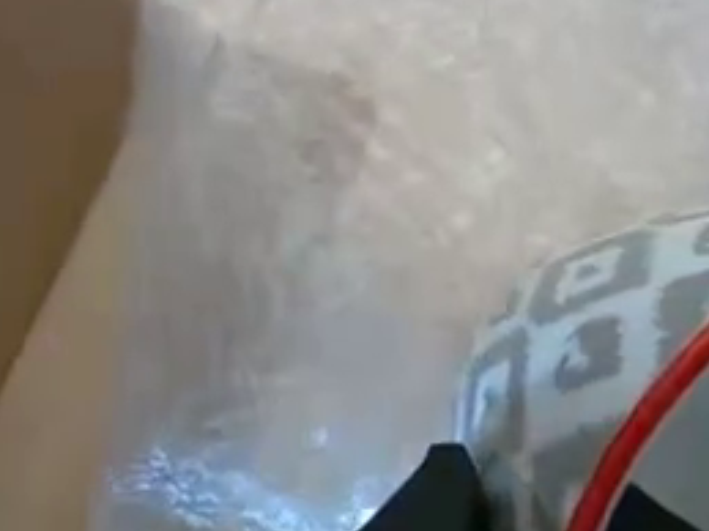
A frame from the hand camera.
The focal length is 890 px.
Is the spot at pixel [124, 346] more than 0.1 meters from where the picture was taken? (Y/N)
Y
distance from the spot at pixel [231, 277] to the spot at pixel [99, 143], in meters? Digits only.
0.045
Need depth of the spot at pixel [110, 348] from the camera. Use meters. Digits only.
0.220
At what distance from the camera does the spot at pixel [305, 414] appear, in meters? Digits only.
0.211
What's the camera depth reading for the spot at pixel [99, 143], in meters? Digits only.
0.222
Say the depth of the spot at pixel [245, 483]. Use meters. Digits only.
0.208
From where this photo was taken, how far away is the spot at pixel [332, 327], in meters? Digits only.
0.216
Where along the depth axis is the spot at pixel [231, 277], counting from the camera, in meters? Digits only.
0.221
